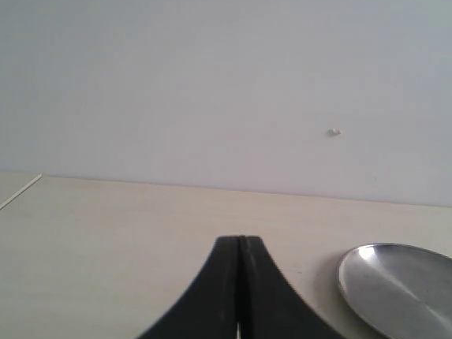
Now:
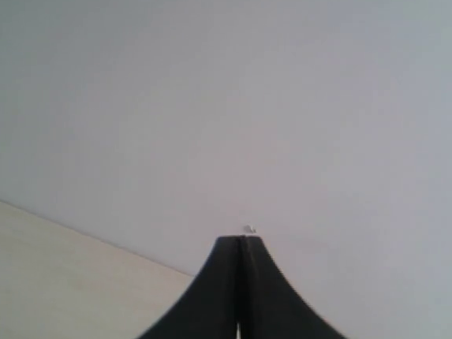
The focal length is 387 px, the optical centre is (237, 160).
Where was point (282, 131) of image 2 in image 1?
[333, 16]
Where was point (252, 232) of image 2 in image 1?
[336, 135]
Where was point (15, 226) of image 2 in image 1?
[119, 197]
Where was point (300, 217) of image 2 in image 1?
[384, 102]
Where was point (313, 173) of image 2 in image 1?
[384, 49]
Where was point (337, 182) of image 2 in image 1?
[414, 49]
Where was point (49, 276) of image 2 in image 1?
[161, 230]
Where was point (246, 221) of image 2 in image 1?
[326, 125]
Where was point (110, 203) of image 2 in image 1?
[190, 152]
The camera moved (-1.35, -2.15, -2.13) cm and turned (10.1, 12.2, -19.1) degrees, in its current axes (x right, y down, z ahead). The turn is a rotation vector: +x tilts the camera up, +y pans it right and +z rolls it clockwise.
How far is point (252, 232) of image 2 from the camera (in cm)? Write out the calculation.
In image 1: (336, 135)
Lens distortion: small
Corrected for the turn = (336, 135) rotated by (-10.1, -12.2, 19.1) degrees = (245, 222)
Parallax in y = 222 - 232 = -10 px
Pixels from centre = 222 - 160 = 62 px
Depth = (focal length * move down - pixels from centre * move ahead) / parallax = (387 * (-2.15) - 62 * (-2.13)) / (-10) = (-832.05 - (-132.06)) / (-10) = -699.99 / (-10) = 70.0 cm
